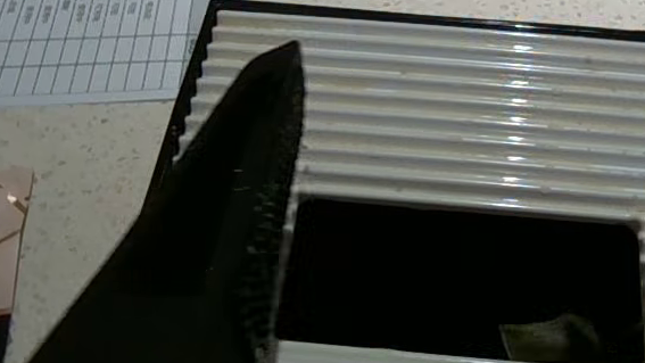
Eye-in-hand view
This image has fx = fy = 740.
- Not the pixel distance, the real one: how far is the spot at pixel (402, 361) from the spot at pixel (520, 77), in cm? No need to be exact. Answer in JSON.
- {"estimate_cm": 7}
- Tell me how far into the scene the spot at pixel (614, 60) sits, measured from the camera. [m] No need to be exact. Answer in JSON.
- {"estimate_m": 0.17}
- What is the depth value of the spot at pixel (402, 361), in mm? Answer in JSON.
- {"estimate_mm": 143}
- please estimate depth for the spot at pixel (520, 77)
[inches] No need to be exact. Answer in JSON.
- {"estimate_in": 7}
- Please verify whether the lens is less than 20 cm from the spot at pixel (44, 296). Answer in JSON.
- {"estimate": false}
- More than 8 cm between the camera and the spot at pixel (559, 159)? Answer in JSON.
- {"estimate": true}
